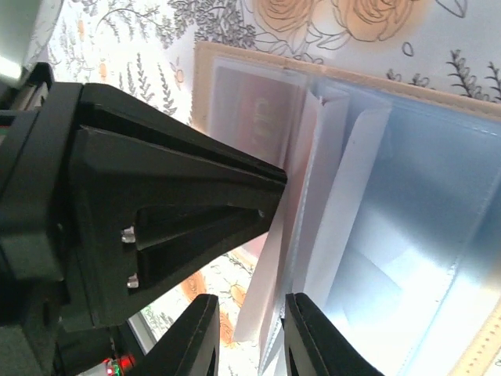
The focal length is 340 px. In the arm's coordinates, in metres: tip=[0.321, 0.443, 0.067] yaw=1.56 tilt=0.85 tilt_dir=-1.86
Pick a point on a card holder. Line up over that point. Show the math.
Card holder: at (447, 219)
Spot straight below the gripper: (357, 257)
Error right in the picture ≈ 0.029 m
Error up in the picture ≈ 0.022 m
Picture right, in the arm's axes = (cos(yaw), sin(yaw)) = (cos(1.56), sin(1.56)) = (0.011, 1.000)
Picture up, in the arm's axes = (-sin(yaw), cos(yaw)) = (-1.000, 0.011)
Move = error right · picture right + error up · picture up = 0.029 · (0.011, 1.000) + 0.022 · (-1.000, 0.011) = (-0.022, 0.029) m
Target = tip + move = (0.321, 0.443) + (-0.022, 0.029) = (0.299, 0.472) m
Length of the move = √((-0.022)² + 0.029²) = 0.036 m
Lined up before moving (within 0.02 m)? 0.036 ≥ 0.02, so no
